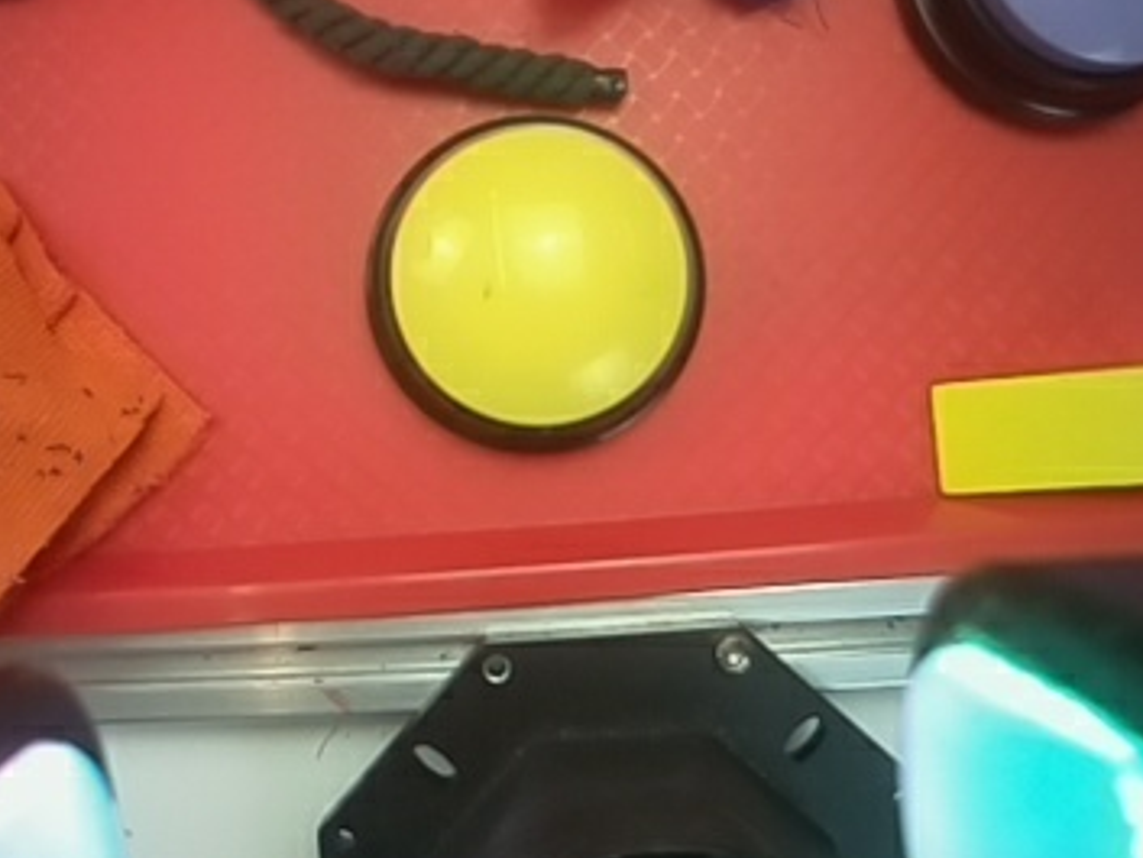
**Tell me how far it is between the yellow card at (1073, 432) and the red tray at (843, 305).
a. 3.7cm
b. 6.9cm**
b

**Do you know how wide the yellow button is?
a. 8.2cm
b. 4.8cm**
a

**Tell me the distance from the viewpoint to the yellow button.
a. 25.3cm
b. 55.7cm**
a

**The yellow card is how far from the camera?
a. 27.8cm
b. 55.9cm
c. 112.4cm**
a

